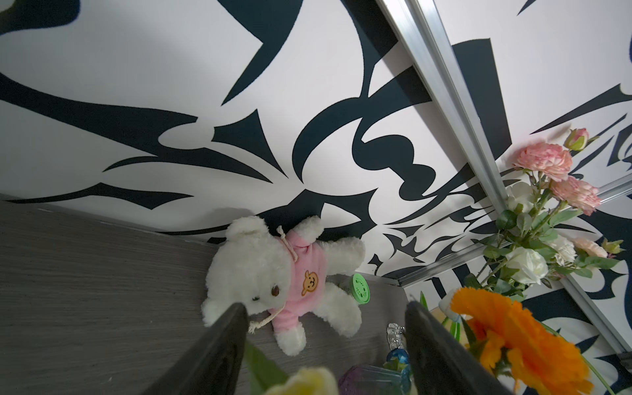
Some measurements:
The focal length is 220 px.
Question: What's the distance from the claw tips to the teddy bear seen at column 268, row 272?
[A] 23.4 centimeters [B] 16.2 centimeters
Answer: A

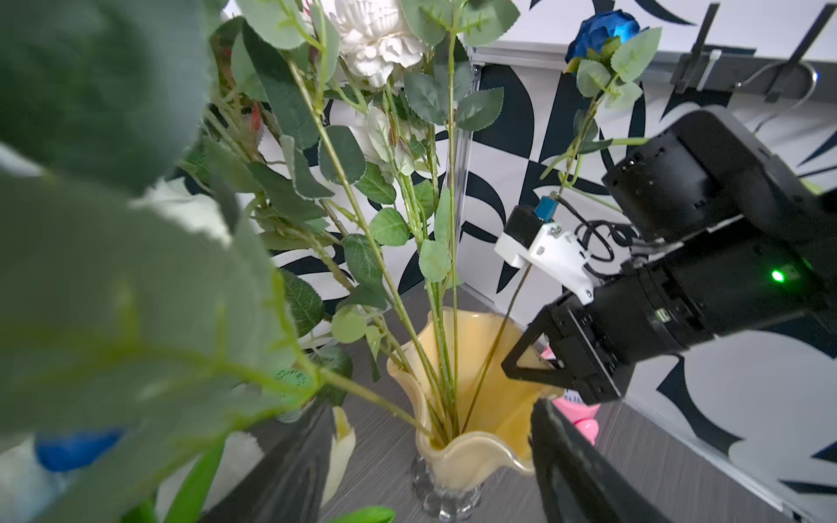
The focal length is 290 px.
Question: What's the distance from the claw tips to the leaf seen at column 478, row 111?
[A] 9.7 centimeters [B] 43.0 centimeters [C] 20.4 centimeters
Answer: C

